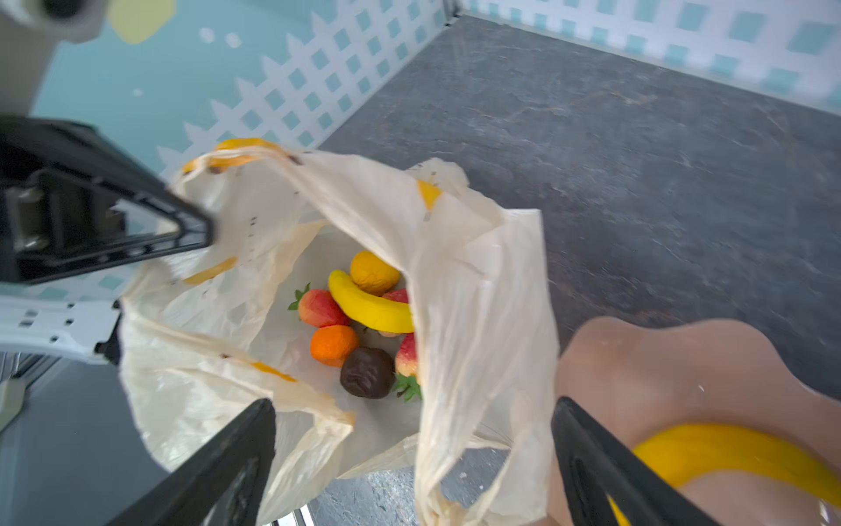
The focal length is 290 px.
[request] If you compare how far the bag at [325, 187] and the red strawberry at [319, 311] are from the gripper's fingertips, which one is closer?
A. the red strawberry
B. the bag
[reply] B. the bag
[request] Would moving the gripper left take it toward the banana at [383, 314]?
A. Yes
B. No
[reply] A. Yes
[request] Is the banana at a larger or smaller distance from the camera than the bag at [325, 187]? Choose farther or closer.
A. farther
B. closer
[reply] A. farther
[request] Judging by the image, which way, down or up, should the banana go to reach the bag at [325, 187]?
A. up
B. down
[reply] A. up
